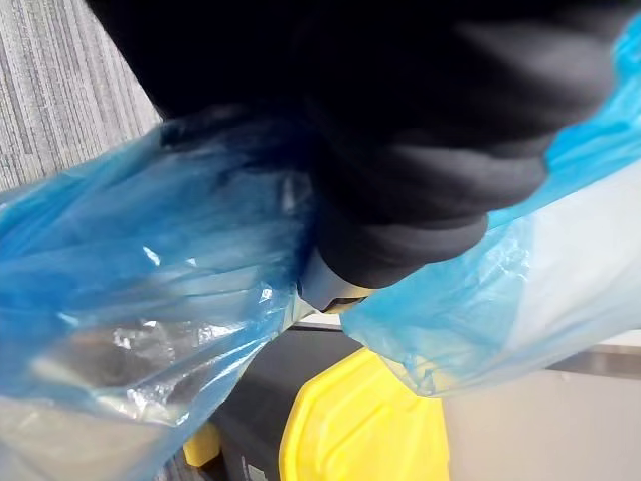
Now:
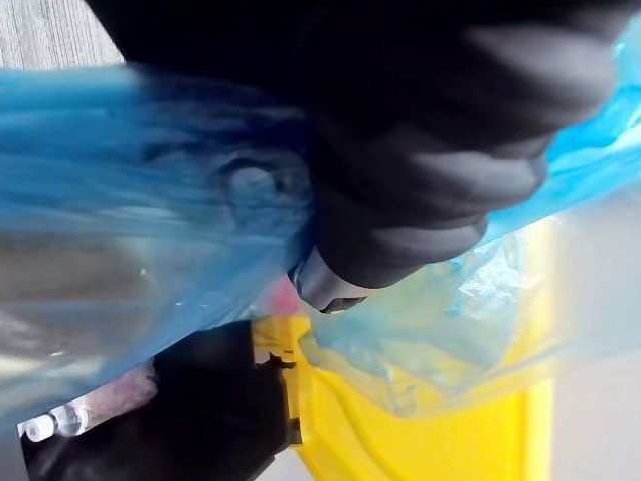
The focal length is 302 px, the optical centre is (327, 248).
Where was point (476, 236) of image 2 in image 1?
on the gripper
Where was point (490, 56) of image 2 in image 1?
on the gripper
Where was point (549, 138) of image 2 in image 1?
on the gripper
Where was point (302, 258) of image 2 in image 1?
on the gripper
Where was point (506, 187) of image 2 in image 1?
on the gripper
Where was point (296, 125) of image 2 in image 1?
moved
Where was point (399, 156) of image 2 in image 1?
on the gripper
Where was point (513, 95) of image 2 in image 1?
on the gripper
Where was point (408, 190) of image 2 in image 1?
on the gripper
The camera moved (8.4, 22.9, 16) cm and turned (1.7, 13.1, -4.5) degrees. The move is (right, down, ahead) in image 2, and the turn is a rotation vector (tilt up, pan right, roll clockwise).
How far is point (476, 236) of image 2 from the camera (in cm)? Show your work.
Same point in image 1: it moves with the camera, so can't triangulate
Depth ~ 8.0 cm
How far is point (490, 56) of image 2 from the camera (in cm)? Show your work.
Same point in image 1: it moves with the camera, so can't triangulate
Depth ~ 4.5 cm
